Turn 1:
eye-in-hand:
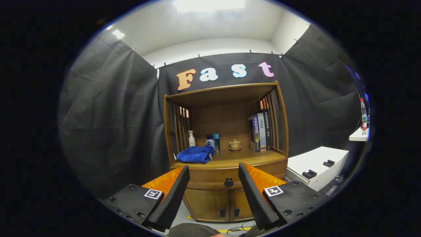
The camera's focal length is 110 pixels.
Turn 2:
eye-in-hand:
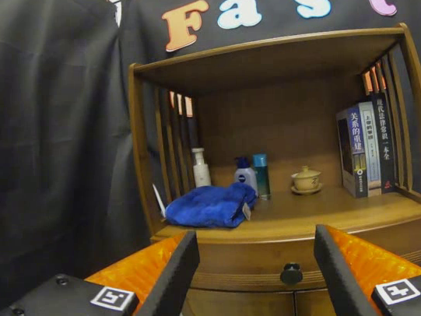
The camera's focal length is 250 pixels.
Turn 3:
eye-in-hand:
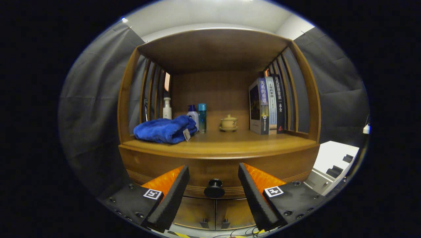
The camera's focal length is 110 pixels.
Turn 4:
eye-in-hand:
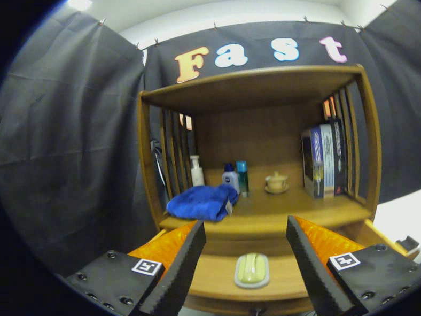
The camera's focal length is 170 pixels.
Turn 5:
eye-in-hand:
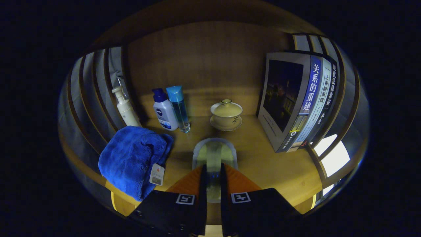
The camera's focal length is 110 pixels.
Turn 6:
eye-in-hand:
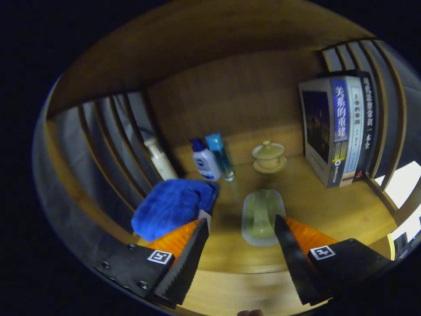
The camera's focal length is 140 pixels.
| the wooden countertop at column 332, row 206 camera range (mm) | 183 |
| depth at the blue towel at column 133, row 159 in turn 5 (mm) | 139 |
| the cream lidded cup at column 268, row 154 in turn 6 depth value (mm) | 330 |
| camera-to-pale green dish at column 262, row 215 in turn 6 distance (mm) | 196 |
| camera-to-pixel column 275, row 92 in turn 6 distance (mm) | 326 |
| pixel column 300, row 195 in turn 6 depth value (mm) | 252 |
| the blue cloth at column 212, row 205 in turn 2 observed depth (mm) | 541 |
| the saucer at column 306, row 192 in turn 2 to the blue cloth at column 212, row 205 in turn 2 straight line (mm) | 302 |
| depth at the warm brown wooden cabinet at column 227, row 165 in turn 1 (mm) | 469 |
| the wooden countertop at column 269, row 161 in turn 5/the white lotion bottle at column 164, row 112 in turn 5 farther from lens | white lotion bottle |
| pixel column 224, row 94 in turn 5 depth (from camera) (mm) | 329 |
